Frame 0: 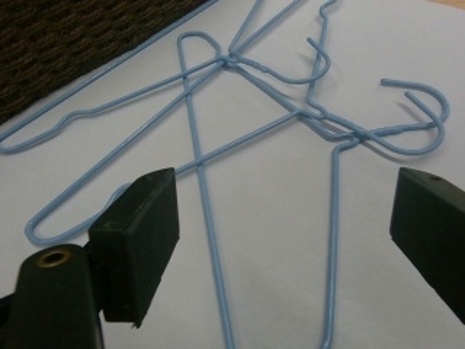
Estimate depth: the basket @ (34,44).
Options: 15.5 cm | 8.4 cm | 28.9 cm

28.9 cm

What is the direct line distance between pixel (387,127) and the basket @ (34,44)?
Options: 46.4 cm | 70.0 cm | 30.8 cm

30.8 cm

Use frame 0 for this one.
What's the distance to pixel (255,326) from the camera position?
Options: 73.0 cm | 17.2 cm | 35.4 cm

17.2 cm

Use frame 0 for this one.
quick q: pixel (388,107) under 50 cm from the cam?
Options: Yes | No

Yes

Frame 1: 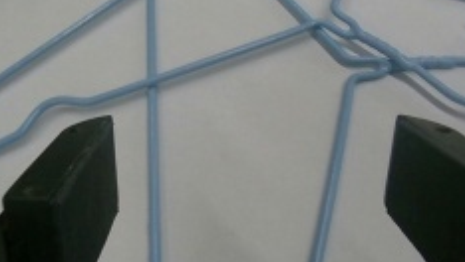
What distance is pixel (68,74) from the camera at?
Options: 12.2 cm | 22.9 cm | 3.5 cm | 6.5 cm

22.9 cm

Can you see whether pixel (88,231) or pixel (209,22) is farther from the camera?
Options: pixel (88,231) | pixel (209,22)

pixel (209,22)

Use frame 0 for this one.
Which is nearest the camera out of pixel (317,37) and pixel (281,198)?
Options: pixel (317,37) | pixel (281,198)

pixel (281,198)

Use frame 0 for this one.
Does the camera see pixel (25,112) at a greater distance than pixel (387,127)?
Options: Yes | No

Yes

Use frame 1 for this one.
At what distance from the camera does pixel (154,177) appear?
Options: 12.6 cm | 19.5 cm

19.5 cm

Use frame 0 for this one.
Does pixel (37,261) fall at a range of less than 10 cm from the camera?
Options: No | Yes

Yes

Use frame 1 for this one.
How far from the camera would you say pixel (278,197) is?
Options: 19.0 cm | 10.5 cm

19.0 cm

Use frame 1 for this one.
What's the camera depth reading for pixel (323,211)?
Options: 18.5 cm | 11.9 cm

18.5 cm

